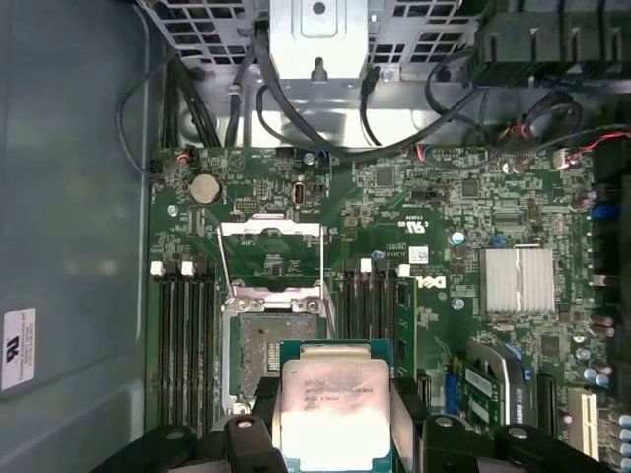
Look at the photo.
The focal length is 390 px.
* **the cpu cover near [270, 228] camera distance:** 26.6 cm.
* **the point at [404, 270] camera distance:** 24.3 cm.
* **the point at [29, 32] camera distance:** 15.6 cm.
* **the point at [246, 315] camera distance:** 26.1 cm.
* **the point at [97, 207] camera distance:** 21.2 cm.
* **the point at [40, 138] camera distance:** 16.3 cm.
